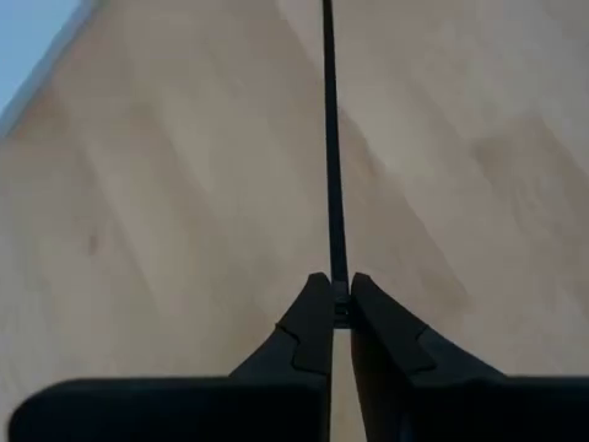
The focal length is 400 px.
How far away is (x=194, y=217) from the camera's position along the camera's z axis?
19.9 centimetres

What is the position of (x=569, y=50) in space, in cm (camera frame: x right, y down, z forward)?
(15.2, -9.4, 21.3)

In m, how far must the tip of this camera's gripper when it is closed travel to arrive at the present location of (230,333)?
0.09

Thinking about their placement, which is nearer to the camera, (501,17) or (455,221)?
(455,221)

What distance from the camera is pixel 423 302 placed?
0.18 m

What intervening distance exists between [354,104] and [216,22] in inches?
3.63

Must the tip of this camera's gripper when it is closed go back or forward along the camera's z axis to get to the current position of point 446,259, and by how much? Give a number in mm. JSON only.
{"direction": "forward", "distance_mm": 78}

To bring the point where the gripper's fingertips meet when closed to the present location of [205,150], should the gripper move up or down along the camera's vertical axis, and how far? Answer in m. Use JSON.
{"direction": "up", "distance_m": 0.056}

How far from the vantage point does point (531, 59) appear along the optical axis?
0.697 ft

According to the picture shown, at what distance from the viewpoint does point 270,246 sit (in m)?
0.19

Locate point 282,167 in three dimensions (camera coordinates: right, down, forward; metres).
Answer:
(-0.006, -0.027, 0.203)

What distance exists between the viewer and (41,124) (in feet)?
0.70

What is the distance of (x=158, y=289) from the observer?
0.19 m

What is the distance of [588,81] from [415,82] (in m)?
0.09

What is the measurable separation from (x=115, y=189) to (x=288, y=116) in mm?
96

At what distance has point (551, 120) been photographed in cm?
20.2

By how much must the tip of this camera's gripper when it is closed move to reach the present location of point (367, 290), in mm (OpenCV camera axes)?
(3, -4, -14)

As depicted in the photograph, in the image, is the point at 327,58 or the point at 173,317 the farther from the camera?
the point at 327,58

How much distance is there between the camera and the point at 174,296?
7.46 inches

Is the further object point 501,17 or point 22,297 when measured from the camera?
point 501,17

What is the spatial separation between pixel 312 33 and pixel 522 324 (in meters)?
0.18

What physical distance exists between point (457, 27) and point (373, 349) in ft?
0.69

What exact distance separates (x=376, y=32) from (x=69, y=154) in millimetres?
177

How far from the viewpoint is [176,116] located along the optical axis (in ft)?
0.70

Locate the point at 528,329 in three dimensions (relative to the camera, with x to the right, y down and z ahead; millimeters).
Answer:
(107, 50, 176)
